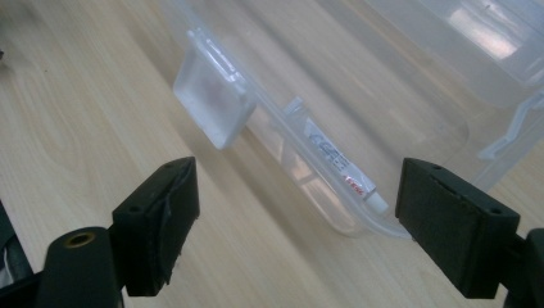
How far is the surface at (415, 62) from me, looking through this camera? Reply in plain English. The surface at (415, 62) lies at roughly 11.7 in from the camera.
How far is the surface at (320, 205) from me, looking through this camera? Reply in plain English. The surface at (320, 205) lies at roughly 9.6 in from the camera.
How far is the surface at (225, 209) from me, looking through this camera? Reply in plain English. The surface at (225, 209) lies at roughly 9.5 in from the camera.
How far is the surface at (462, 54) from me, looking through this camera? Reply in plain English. The surface at (462, 54) lies at roughly 11.9 in from the camera.
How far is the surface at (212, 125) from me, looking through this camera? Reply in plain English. The surface at (212, 125) lies at roughly 8.3 in from the camera.
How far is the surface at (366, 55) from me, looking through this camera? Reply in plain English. The surface at (366, 55) lies at roughly 11.8 in from the camera.
